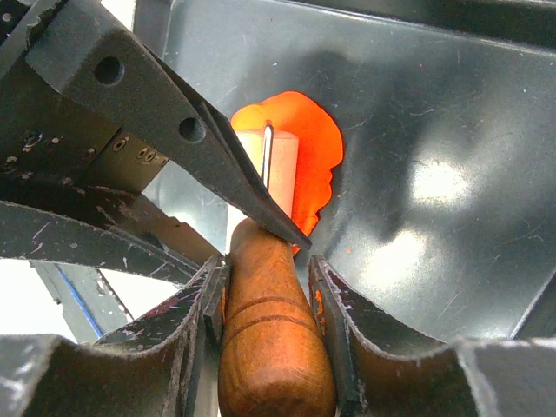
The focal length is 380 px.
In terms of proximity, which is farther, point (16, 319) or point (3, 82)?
point (16, 319)

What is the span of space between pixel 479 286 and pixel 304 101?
0.14 m

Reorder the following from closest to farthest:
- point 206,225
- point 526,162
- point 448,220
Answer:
point 526,162
point 448,220
point 206,225

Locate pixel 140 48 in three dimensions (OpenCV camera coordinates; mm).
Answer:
(-35, -40, 94)

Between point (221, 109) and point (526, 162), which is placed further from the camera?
point (221, 109)

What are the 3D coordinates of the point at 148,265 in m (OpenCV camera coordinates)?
(-0.048, 0.021, 0.138)

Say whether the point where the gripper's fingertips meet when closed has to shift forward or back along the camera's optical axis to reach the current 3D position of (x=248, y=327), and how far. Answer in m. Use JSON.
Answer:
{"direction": "back", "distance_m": 0.054}

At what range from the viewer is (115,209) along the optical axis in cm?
14.1

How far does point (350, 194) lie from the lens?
0.23 meters

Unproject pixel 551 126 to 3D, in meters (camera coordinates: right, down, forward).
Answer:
(0.122, -0.037, 0.165)

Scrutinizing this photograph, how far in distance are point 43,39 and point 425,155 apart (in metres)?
0.17

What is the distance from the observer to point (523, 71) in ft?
0.56

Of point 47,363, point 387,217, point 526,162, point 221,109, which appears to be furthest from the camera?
point 221,109

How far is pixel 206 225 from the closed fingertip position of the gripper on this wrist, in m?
0.17

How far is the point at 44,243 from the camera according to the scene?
0.11 metres

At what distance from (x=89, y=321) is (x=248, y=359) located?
0.44m

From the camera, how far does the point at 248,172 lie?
0.540 feet

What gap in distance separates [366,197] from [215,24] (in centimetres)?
17.5

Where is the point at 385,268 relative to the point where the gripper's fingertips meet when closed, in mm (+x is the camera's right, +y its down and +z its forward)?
(65, 14, 71)

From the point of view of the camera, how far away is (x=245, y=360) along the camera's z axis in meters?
0.09

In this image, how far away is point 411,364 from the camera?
0.04 m

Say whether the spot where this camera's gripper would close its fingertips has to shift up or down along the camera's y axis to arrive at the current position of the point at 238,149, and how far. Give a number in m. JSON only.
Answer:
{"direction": "up", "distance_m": 0.048}

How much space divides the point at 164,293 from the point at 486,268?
0.919ft

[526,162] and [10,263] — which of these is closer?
[526,162]

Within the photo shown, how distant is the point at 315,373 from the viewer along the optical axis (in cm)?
8.3

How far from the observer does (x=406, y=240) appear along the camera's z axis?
0.21 m
